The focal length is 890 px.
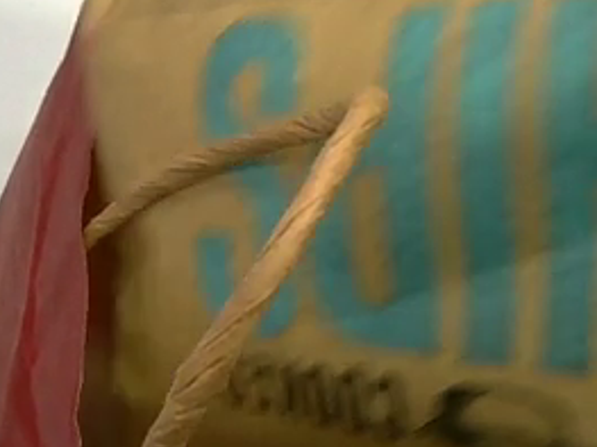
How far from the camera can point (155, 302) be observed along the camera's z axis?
0.152 m

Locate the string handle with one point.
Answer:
(241, 293)

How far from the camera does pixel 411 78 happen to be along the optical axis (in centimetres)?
13.0

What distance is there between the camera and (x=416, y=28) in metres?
0.132

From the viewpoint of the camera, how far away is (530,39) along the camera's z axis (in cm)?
12.4

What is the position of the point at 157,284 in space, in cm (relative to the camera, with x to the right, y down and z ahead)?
(-2.4, 1.1, 15.2)

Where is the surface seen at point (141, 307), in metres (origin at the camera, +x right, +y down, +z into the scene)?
(-0.028, 0.015, 0.154)

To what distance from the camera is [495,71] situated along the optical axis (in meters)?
0.125

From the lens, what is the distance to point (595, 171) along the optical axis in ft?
0.391

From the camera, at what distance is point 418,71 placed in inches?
5.11

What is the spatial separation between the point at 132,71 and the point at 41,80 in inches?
17.03

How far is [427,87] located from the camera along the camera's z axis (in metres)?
0.129
